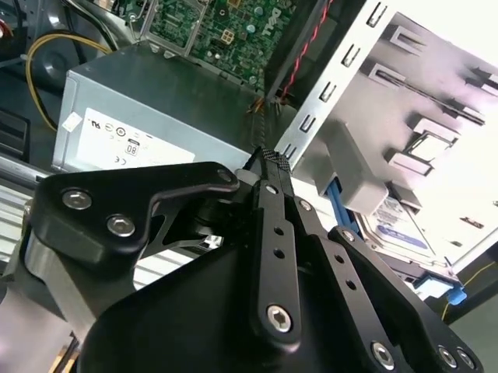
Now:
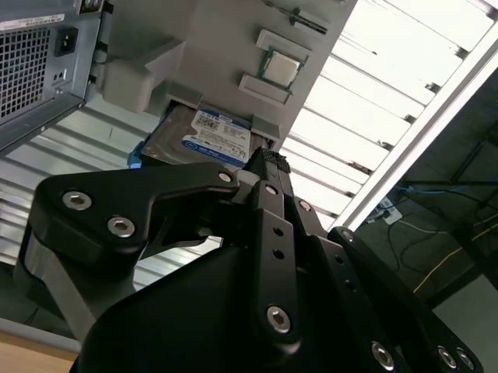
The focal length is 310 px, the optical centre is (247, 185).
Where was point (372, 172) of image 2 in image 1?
[482, 226]
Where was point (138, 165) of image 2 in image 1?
hidden
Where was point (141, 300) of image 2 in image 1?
on the gripper
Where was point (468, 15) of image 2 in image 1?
out of view
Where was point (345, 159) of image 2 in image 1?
[461, 216]
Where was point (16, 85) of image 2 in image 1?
hidden
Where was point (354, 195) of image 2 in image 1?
[461, 245]
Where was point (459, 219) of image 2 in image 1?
hidden
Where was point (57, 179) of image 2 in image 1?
on the gripper
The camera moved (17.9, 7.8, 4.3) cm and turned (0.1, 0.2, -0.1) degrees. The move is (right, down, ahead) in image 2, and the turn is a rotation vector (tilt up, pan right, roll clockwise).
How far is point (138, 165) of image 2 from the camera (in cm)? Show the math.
In image 1: hidden, so can't triangulate
Depth by eye ≈ 21.9 cm
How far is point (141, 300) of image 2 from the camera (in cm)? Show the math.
In image 1: it moves with the camera, so can't triangulate
Depth by eye ≈ 6.2 cm
